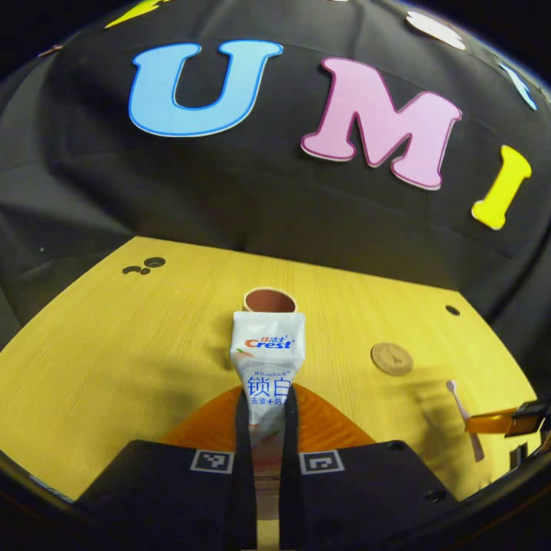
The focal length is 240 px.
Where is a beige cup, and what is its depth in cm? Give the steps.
Location: (269, 301)
Opposite edges: (244, 299), (294, 301)
Size in pixels = √((294 - 244)² + (301 - 299)²) = 50 px
Real size ≈ 7.1 cm
Distance = focal length · real size / size in pixels = 240 · 7.1 / 50 = 34.1 cm
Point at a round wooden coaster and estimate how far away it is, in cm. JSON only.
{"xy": [391, 358], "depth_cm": 37.5}
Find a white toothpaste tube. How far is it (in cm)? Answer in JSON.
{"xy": [267, 360], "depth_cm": 13.0}
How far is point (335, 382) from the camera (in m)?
0.328
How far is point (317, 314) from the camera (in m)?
0.469
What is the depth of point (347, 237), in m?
0.576
